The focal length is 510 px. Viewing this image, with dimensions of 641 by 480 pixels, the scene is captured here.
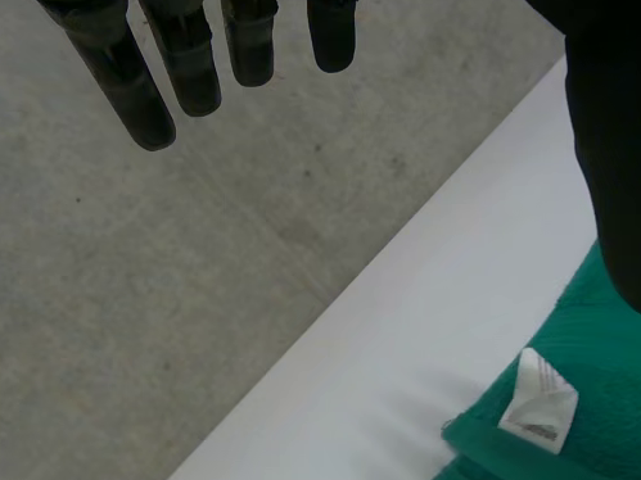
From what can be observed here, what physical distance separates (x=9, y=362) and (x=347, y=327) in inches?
15.32

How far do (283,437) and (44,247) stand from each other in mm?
360

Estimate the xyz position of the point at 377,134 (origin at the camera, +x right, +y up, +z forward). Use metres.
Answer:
(0.083, 0.154, 0.737)

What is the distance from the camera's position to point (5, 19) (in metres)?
0.60

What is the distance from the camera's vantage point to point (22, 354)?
1.944ft

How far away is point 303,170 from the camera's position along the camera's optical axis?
70.3cm

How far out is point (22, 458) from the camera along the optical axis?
58.7cm

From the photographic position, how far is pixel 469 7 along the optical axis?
795 mm

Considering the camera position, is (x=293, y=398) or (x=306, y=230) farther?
(x=306, y=230)

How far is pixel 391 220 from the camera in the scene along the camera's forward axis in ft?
2.42

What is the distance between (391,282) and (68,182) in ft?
1.32

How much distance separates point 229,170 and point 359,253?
0.21 m

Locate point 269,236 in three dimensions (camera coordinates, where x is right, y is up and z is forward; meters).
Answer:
(-0.068, 0.004, 0.684)

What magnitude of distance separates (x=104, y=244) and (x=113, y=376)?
0.16 m

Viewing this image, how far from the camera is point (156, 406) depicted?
631mm

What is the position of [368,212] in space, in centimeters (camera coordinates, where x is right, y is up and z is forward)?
(6.9, 3.9, 72.7)

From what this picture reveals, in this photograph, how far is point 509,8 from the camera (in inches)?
32.18

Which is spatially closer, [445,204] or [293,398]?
[293,398]

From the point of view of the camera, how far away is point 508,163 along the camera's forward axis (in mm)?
668

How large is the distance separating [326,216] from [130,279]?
267mm
